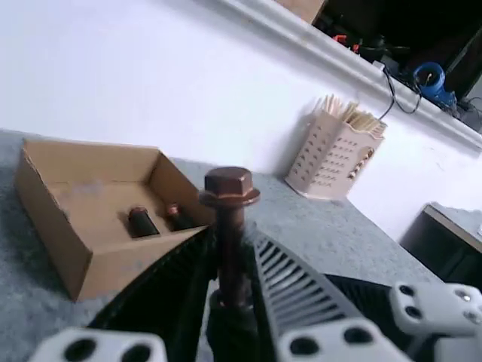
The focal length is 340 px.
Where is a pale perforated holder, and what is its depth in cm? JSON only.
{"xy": [335, 154], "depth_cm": 64.9}
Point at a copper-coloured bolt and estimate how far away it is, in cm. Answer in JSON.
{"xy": [230, 189], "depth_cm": 11.0}
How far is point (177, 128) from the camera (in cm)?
52.4
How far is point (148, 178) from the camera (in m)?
0.437
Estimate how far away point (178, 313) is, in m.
0.087
